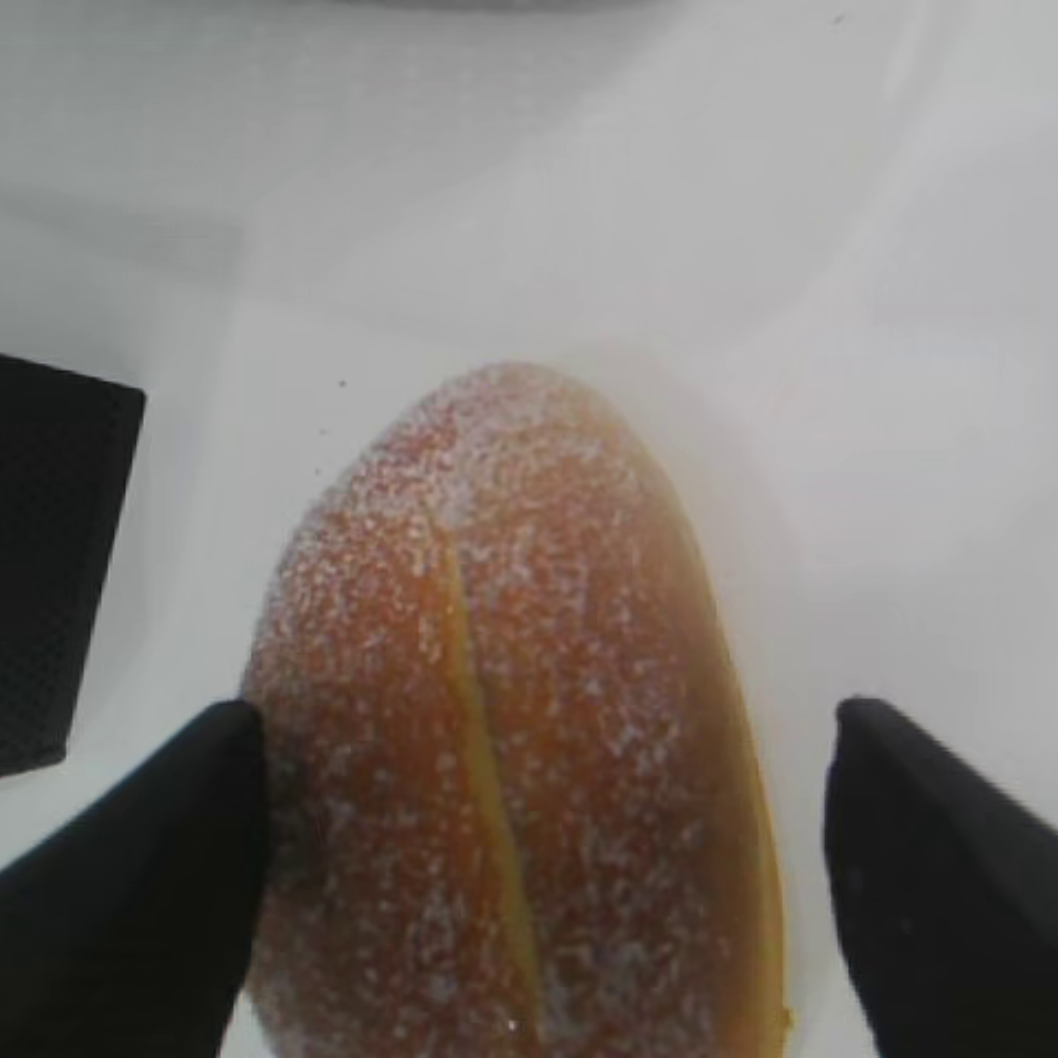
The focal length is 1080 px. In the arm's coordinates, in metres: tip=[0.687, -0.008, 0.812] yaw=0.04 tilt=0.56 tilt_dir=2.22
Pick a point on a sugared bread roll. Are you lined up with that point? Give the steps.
Sugared bread roll: at (508, 772)
Spot straight below the gripper: (548, 778)
Gap right in the image ~ 0.001 m
Gap up in the image ~ 0.004 m
Image right, in the arm's axes = (cos(yaw), sin(yaw)) = (cos(0.04), sin(0.04)) = (0.999, 0.040)
Image up, in the arm's axes = (-sin(yaw), cos(yaw)) = (-0.040, 0.999)
Move = gap right * image right + gap up * image up = 0.001 * (0.999, 0.040) + 0.004 * (-0.040, 0.999) = (0.001, 0.004) m
New position = tip + move = (0.687, -0.008) + (0.001, 0.004) = (0.688, -0.004) m
Length of the move = sqrt(0.001**2 + 0.004**2) = 0.004 m
Lined up (within 0.02 m)? 0.004 < 0.02, so yes
